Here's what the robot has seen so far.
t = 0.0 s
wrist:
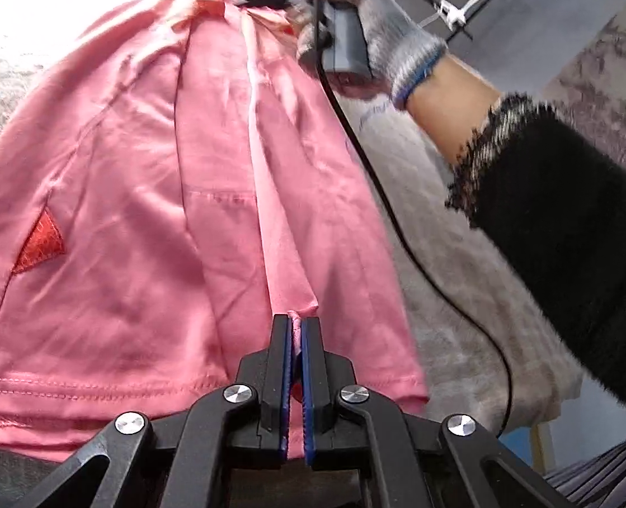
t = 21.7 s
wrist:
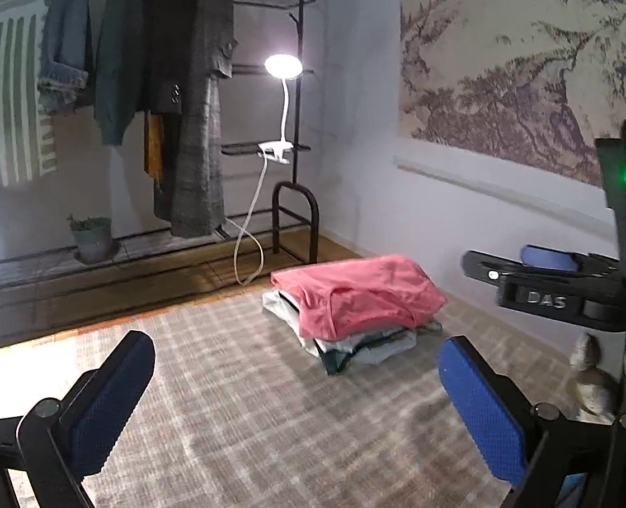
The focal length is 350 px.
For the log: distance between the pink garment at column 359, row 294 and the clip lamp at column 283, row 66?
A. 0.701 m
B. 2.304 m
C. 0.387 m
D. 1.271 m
A
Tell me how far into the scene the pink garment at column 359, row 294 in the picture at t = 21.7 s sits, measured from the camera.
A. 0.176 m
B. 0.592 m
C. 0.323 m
B
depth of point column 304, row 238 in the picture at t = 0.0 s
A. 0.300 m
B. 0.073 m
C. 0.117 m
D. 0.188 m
D
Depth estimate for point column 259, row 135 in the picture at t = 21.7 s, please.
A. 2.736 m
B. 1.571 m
B
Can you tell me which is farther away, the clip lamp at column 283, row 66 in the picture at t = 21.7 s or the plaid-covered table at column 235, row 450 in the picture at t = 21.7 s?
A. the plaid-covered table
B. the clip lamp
B
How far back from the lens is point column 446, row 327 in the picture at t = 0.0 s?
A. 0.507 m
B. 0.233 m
B
